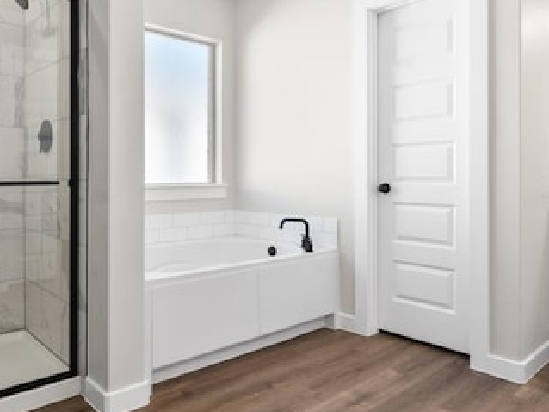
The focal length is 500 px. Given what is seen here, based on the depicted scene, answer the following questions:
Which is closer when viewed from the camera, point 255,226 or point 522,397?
point 522,397

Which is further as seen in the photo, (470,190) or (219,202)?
(219,202)

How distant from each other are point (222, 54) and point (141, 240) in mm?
2295

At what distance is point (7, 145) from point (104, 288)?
872 mm

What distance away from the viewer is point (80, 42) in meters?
2.33

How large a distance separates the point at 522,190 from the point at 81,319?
231 cm

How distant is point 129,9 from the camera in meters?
2.16

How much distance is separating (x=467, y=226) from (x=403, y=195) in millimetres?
450

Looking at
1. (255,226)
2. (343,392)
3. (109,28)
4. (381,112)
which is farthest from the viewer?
(255,226)

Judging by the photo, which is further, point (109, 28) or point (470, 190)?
point (470, 190)

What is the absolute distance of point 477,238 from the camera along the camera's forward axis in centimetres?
278

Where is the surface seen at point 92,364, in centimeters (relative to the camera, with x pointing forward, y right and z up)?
(230, -86, -73)

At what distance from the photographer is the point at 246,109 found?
407 cm

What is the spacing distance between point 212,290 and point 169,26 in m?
2.17

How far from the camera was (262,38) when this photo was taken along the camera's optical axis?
154 inches

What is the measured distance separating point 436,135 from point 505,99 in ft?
1.58

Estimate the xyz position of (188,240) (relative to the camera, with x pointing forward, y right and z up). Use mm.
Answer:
(3869, -684, -263)

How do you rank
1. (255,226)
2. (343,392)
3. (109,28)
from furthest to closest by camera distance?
(255,226)
(343,392)
(109,28)

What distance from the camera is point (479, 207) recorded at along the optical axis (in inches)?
109

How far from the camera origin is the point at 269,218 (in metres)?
3.91

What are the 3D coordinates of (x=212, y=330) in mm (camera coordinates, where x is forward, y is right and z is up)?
(2711, -344, -664)

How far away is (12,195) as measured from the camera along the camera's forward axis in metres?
2.39

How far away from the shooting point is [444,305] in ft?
10.1
